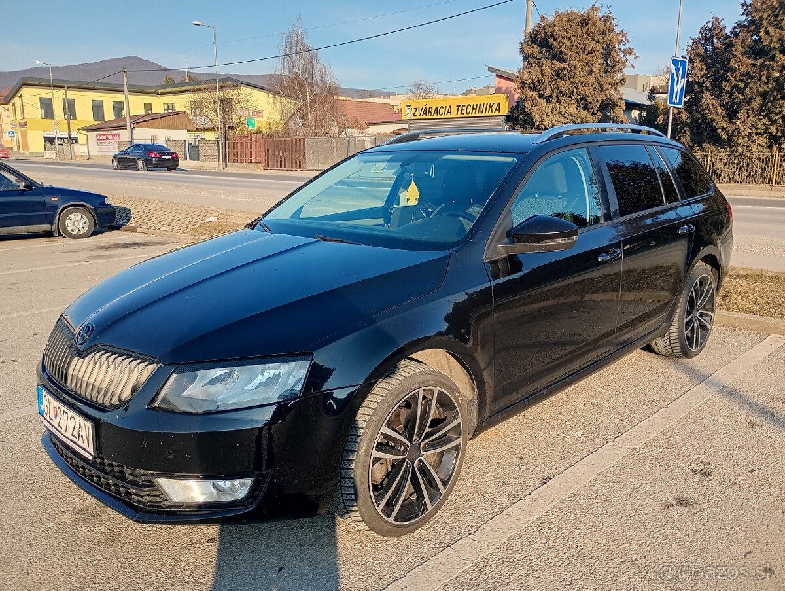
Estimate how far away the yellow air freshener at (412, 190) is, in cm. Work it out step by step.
Edge pixels: (412, 179), (414, 205)
Actual size ≈ 15.5 cm
Apparent size = √((414 − 412)² + (205 − 179)²) = 26 px
Focal length ≈ 640 px
Distance = focal length × actual size / apparent size = 640 × 15.5 / 26 = 381.5 cm
